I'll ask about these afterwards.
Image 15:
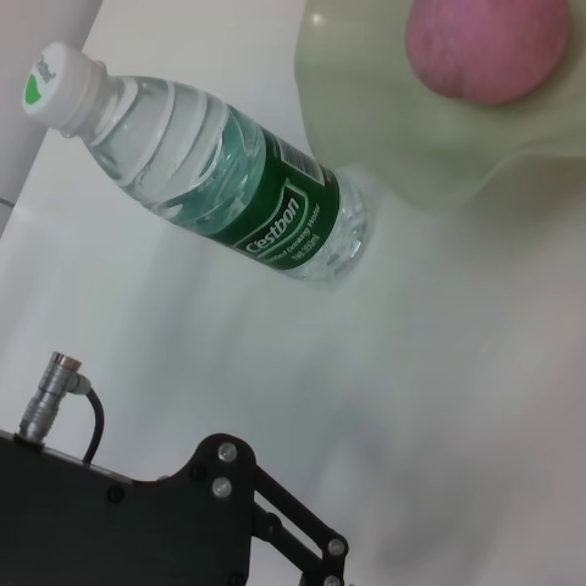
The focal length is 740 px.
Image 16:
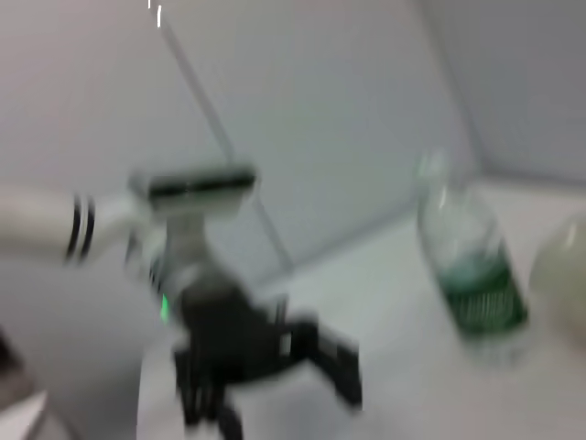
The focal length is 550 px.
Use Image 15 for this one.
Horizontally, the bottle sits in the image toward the left.
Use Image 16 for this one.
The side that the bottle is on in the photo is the right.
